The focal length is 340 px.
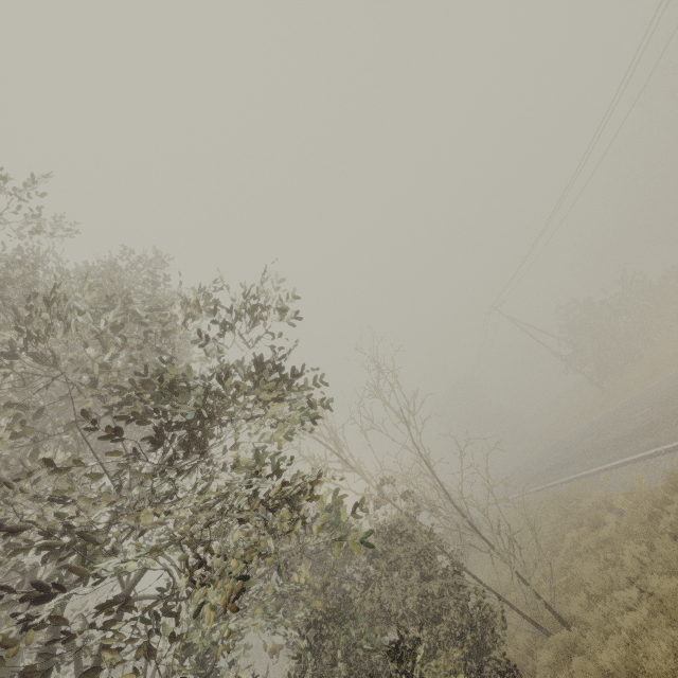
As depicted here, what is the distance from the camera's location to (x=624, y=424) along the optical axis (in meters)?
17.3

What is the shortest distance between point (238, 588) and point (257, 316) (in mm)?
3141

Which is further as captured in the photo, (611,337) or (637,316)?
(611,337)

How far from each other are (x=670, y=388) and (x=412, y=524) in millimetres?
14759

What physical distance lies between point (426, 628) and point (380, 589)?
1341 mm

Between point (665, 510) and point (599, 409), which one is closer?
point (665, 510)

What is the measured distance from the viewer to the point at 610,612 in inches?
307

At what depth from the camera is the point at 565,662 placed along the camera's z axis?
25.2ft

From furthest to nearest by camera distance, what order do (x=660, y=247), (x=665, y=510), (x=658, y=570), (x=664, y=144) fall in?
(x=660, y=247), (x=664, y=144), (x=665, y=510), (x=658, y=570)

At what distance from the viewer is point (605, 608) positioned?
7758 millimetres

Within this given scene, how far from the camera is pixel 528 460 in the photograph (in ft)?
114

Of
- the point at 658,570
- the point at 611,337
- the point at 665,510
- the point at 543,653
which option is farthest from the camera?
the point at 611,337

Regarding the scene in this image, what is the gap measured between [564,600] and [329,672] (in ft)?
24.2

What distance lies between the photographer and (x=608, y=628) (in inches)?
297

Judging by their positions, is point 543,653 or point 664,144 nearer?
point 543,653

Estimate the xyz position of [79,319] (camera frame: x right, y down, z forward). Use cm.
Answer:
(-274, -21, 359)

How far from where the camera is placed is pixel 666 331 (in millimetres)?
27141
